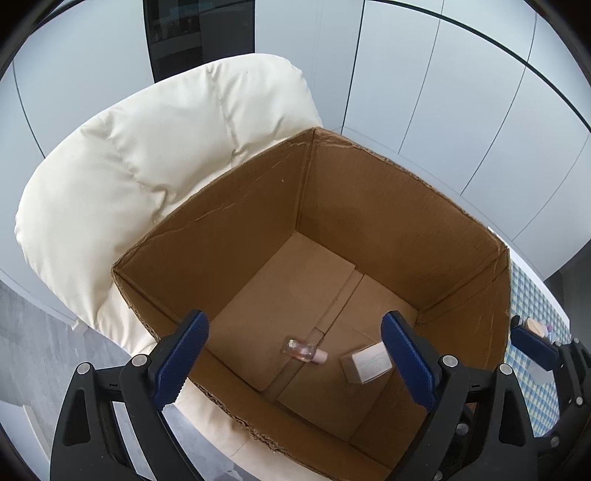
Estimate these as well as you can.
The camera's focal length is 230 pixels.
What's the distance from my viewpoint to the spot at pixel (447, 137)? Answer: That's 91.0 cm.
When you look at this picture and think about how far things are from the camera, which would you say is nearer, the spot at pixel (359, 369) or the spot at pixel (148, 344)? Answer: The spot at pixel (148, 344) is in front.
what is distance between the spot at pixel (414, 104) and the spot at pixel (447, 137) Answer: It comes to 24.9 cm.
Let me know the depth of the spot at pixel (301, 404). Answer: Its depth is about 26.7 cm.
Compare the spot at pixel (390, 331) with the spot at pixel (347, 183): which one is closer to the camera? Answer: That would be the spot at pixel (390, 331).
